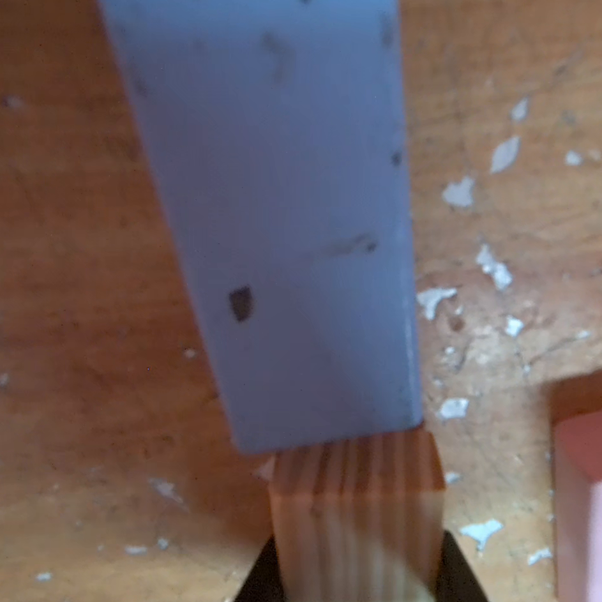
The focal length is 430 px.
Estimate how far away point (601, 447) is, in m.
0.081
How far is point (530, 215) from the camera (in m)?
0.067
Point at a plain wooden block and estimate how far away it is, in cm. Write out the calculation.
Location: (357, 551)
Endpoints: (282, 581), (438, 560)
Size in the image = √((438 − 282)² + (581 − 560)²) = 157 px
Real size ≈ 2.9 cm
Distance from the camera = focal length × real size ÷ size in the image = 430 × 2.9 ÷ 157 = 7.9 cm
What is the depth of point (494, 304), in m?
0.073
